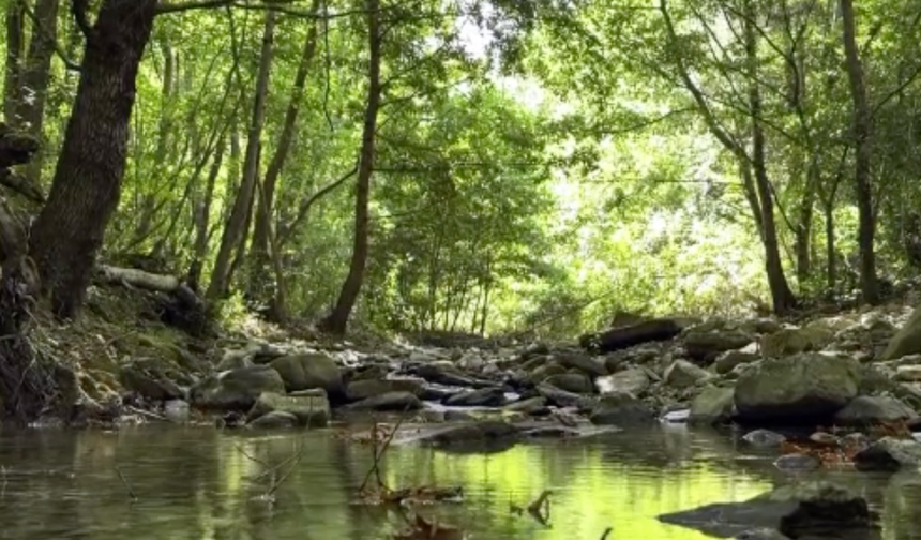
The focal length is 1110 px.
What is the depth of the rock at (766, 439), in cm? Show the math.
Edge pixels: (741, 438), (786, 438)
Actual span ≈ 26.3 cm
Apparent span = 786 - 741 = 45 px
Distance = focal length * actual span / apparent span = 1110 * 26.3 / 45 = 648.7 cm
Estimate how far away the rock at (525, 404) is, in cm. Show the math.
Edge pixels: (503, 410), (547, 399)
Actual span ≈ 35.4 cm
Apparent span = sqrt((547 - 503)^2 + (410 - 399)^2) = 45 px
Distance = focal length * actual span / apparent span = 1110 * 35.4 / 45 = 873.2 cm
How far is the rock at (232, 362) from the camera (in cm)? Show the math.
Edge pixels: (215, 368), (252, 361)
Actual span ≈ 34.8 cm
Apparent span = sqrt((252 - 215)^2 + (368 - 361)^2) = 38 px
Distance = focal length * actual span / apparent span = 1110 * 34.8 / 38 = 1016.5 cm
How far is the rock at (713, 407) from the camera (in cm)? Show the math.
Edge pixels: (689, 408), (734, 408)
Actual span ≈ 31.6 cm
Apparent span = 734 - 689 = 45 px
Distance = focal length * actual span / apparent span = 1110 * 31.6 / 45 = 779.5 cm
